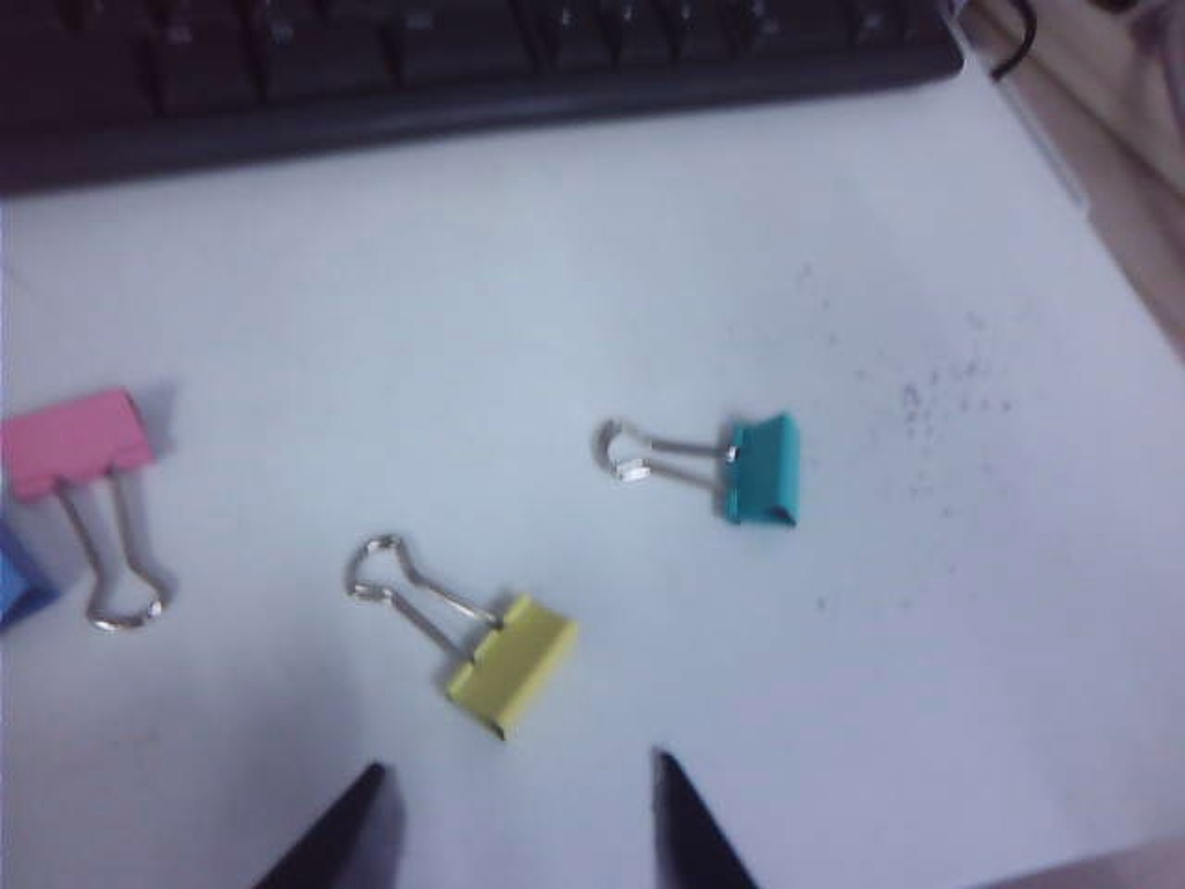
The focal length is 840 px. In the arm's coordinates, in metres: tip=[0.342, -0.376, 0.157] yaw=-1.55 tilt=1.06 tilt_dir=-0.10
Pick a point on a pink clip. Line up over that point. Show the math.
Pink clip: pixel (74, 443)
Spot straight below the gripper: (469, 851)
Offset right in the picture ~ -0.088 m
Offset up in the picture ~ 0.071 m
Picture right, in the arm's axes = (cos(yaw), sin(yaw)) = (cos(-1.55), sin(-1.55)) = (0.021, -1.000)
Picture up, in the arm's axes = (-sin(yaw), cos(yaw)) = (1.000, 0.021)
Move = offset right * picture right + offset up * picture up = -0.088 * (0.021, -1.000) + 0.071 * (1.000, 0.021) = (0.069, 0.089) m
Goal = tip + move = (0.342, -0.376) + (0.069, 0.089) = (0.411, -0.287) m
Distance to move = sqrt(0.069**2 + 0.089**2) = 0.113 m
Lined up to begin with (within 0.02 m)? 0.113 >= 0.02, so no
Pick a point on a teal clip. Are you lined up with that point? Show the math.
Teal clip: pixel (760, 469)
Spot straight below the gripper: (469, 851)
Offset right in the picture ~ 0.060 m
Offset up in the picture ~ 0.084 m
Picture right, in the arm's axes = (cos(yaw), sin(yaw)) = (cos(-1.55), sin(-1.55)) = (0.021, -1.000)
Picture up, in the arm's axes = (-sin(yaw), cos(yaw)) = (1.000, 0.021)
Move = offset right * picture right + offset up * picture up = 0.060 * (0.021, -1.000) + 0.084 * (1.000, 0.021) = (0.085, -0.058) m
Goal = tip + move = (0.342, -0.376) + (0.085, -0.058) = (0.427, -0.434) m
Distance to move = sqrt(0.085**2 + (-0.058)**2) = 0.103 m
Lined up (within 0.02 m)? 0.103 >= 0.02, so no
